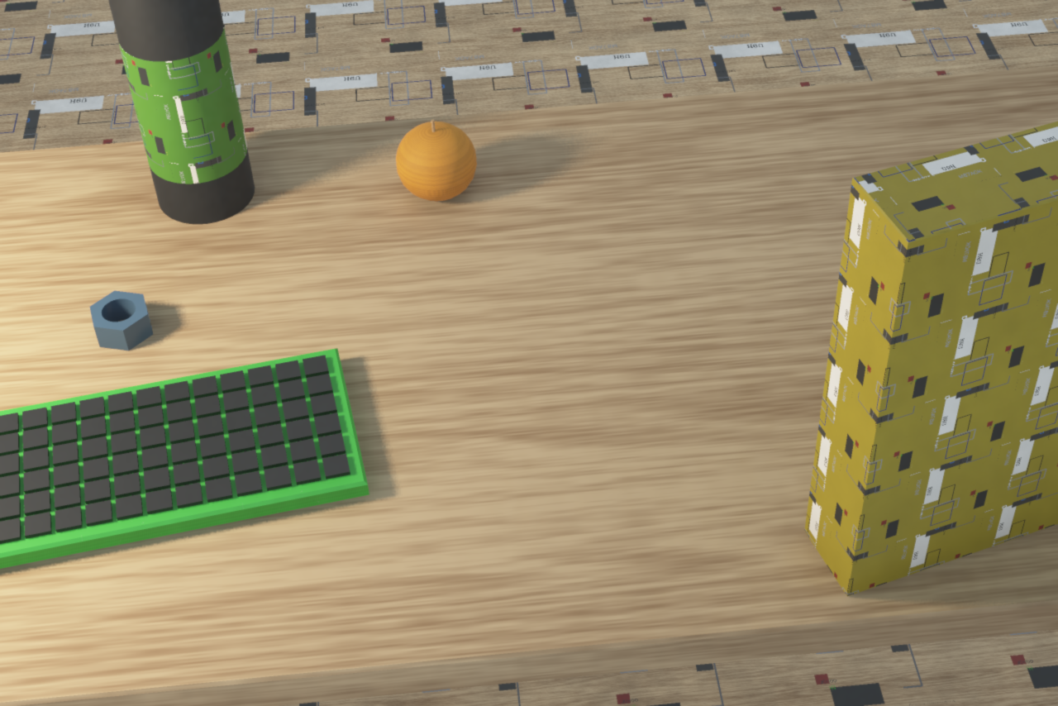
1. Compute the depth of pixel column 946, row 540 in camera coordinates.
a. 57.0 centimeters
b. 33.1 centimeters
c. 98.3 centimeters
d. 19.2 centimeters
c. 98.3 centimeters
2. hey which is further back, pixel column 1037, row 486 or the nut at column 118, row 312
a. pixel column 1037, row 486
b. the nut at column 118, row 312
b. the nut at column 118, row 312
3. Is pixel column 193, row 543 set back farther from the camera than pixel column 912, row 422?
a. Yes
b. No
a. Yes
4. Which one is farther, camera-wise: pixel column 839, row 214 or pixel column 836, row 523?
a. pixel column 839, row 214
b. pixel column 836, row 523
a. pixel column 839, row 214
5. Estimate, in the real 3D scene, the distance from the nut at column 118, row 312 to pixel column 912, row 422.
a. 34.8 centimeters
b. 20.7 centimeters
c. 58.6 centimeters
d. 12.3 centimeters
c. 58.6 centimeters
